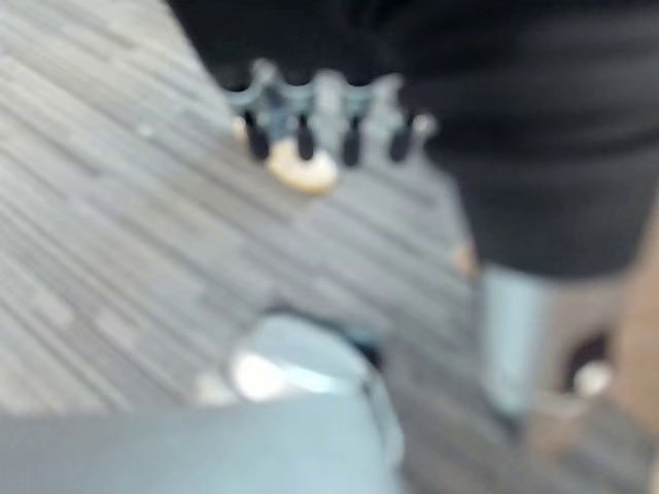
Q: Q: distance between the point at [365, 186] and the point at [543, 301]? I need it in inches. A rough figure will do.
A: 22 in.
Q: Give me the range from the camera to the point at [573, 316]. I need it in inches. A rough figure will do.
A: 4 in.
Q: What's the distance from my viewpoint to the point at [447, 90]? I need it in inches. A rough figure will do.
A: 3 in.
